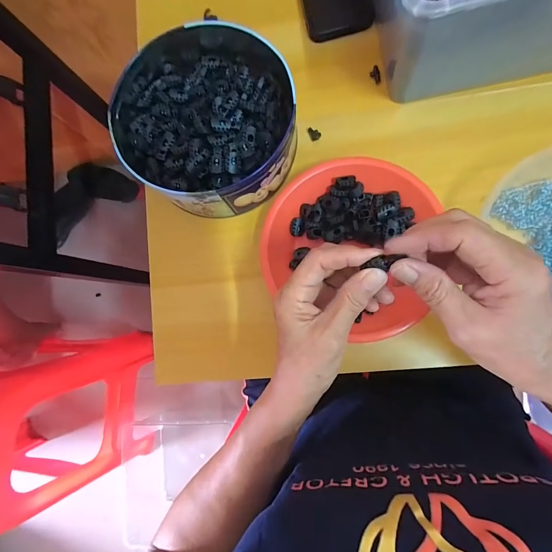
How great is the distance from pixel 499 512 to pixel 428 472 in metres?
0.051

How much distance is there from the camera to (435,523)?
0.171 metres

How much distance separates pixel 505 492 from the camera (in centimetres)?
19.0

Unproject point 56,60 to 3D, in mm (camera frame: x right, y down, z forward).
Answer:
(-372, -365, 524)

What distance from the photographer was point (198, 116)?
0.330 metres

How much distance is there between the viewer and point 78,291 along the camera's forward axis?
0.946 metres

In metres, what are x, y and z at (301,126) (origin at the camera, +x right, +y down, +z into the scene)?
(0.031, -0.182, 0.376)

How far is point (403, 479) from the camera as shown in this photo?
216mm

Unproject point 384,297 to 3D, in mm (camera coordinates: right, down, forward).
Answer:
(86, 17, 246)

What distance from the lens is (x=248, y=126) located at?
0.338m

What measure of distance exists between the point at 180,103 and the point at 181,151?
68mm

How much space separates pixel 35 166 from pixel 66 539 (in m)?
1.194

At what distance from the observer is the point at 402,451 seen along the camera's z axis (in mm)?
337

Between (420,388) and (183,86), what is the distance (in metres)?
0.445

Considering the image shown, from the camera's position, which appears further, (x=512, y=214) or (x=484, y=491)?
(x=512, y=214)

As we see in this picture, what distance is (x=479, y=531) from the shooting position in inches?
6.41

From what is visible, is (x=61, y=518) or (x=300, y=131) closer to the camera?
(x=300, y=131)

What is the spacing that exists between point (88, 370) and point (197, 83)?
65.6cm

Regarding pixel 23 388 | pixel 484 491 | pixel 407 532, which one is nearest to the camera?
pixel 407 532

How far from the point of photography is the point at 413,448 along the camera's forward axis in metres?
0.335

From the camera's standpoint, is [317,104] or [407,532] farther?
[317,104]

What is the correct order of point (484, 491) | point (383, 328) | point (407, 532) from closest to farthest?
point (407, 532) < point (484, 491) < point (383, 328)

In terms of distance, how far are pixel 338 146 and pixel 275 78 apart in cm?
10.5
